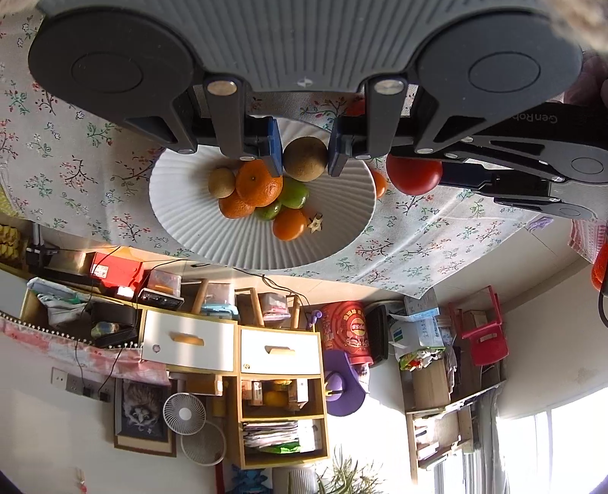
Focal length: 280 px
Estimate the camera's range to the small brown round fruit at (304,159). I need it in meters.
0.133 m.
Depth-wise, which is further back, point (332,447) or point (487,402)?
The farther one is point (487,402).
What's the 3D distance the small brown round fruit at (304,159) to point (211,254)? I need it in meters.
I get 0.216 m.
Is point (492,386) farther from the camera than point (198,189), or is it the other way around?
Point (492,386) is farther.
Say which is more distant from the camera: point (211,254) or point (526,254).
point (526,254)
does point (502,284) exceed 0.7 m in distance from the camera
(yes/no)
yes
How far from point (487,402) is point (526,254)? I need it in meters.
Just about 1.409 m.
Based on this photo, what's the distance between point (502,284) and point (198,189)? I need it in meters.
Best guess: 1.955 m.
